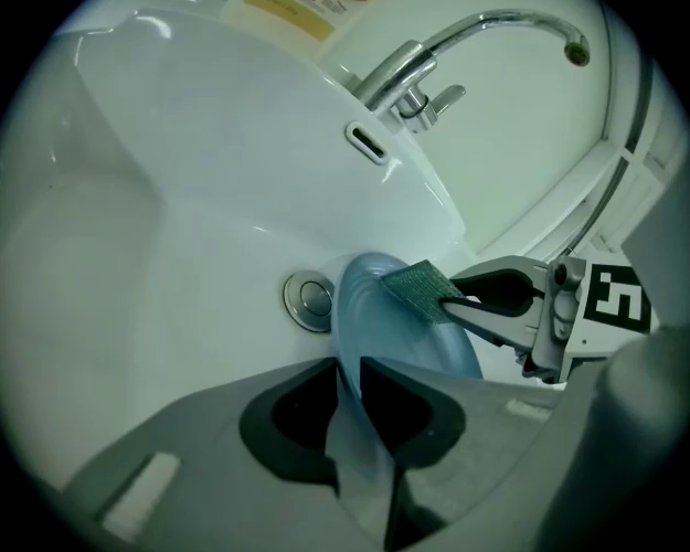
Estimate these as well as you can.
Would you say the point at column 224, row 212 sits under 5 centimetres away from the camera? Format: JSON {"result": false}
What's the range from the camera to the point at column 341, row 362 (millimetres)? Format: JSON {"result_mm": 102}
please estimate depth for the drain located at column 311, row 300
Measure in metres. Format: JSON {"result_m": 0.130}
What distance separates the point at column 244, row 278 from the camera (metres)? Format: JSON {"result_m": 0.106}
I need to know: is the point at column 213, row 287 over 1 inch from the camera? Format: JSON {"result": true}
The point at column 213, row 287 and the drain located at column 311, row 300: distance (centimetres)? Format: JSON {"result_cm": 7.1}
